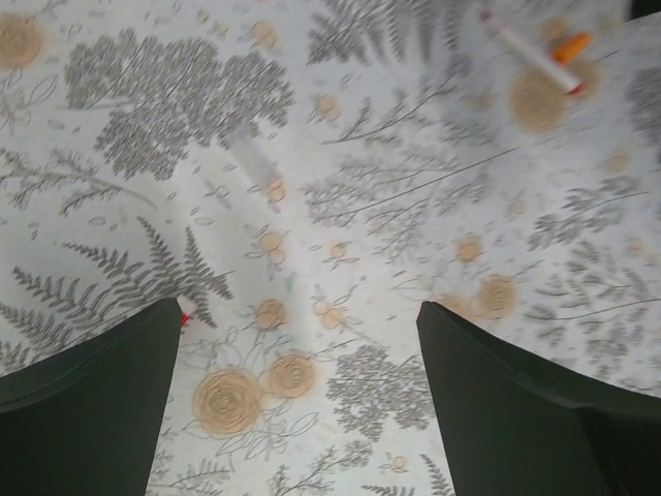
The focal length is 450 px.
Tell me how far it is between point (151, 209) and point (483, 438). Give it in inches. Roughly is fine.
My estimate is 9 inches.
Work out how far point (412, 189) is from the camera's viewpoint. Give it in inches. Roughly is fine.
The camera is 12 inches from point (412, 189).
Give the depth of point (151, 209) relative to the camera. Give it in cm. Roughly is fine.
Looks like 25 centimetres.
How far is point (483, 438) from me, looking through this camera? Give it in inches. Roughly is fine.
Roughly 4 inches.
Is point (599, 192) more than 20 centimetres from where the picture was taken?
yes
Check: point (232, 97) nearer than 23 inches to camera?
yes
